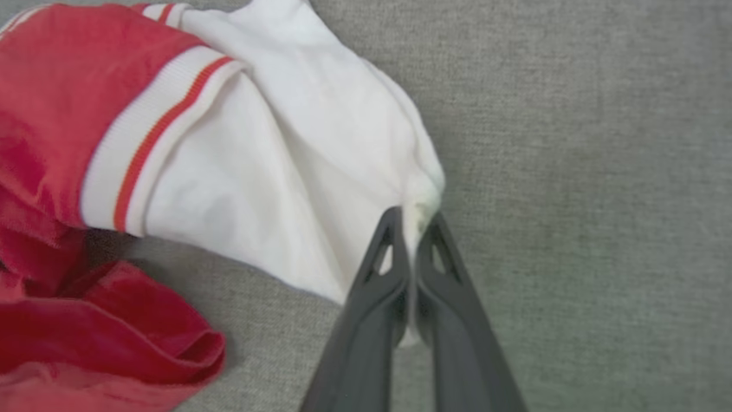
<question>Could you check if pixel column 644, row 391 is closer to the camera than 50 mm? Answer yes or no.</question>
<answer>no</answer>
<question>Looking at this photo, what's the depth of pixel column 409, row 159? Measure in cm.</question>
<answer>Roughly 12.0 cm from the viewpoint.</answer>
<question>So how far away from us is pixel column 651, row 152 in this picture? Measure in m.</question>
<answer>Maybe 0.119 m.</answer>
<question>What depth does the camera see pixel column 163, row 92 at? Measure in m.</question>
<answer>About 0.126 m.</answer>
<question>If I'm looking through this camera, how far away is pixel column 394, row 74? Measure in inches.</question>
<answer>The camera is 5.7 in from pixel column 394, row 74.</answer>
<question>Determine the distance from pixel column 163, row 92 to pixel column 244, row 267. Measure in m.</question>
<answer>It's about 0.061 m.</answer>
